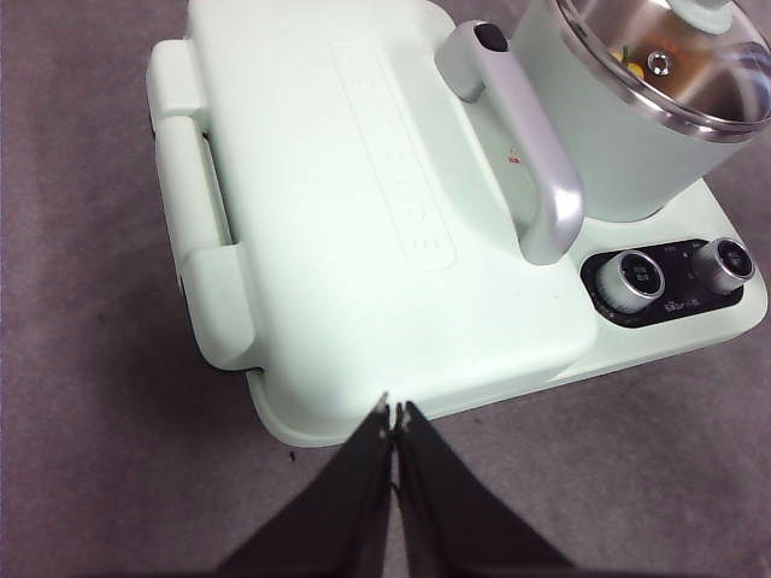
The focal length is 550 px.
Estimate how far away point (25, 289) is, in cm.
28.2
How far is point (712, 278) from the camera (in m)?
0.35
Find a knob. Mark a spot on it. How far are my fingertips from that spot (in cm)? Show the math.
Where the fingertips would meet: at (398, 420), depth ≈ 12.3 cm
Knob: at (630, 282), depth ≈ 31.2 cm
Ahead = object depth - fingertip depth = 31.2 - 12.3 = 18.9 cm
Right of the fingertips ≈ 13.3 cm
Down from the fingertips ≈ -3.4 cm
Straight-line distance = √(ahead² + right² + down²) = √(18.9² + 13.3² + (-3.4)²) = 23.4 cm
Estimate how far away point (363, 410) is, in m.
0.22
